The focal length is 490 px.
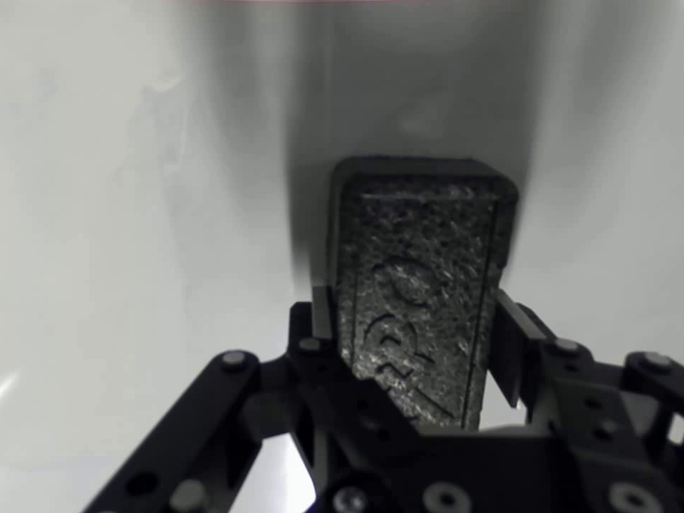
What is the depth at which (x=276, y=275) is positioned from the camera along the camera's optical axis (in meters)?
0.162

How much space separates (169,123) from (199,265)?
0.046 metres

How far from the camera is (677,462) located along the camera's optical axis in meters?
0.110

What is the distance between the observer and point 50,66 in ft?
0.442

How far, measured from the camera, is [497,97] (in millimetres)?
148

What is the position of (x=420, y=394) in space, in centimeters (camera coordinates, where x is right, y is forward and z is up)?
(2.4, 15.1, -4.2)

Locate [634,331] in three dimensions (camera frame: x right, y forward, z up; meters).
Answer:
(0.102, 0.178, -0.026)

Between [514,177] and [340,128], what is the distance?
5.7 cm

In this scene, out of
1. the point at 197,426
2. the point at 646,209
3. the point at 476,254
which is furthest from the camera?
the point at 646,209

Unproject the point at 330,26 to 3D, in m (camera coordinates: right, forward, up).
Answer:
(-0.003, 0.137, 0.065)

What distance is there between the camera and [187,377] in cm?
17.4

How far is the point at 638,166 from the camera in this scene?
15.8 cm

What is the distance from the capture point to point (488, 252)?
0.139 m

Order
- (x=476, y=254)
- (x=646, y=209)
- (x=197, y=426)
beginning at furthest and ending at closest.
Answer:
(x=646, y=209), (x=476, y=254), (x=197, y=426)

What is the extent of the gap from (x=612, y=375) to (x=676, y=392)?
1.2 cm

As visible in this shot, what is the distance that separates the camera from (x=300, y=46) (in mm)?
138

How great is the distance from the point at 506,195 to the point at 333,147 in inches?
2.04

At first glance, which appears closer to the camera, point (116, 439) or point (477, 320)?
point (477, 320)

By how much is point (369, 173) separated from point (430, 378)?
65 millimetres

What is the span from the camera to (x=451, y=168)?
14.1cm

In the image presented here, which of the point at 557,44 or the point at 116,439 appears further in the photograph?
the point at 116,439

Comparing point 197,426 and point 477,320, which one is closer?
point 197,426

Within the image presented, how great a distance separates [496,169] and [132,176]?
11.3 cm
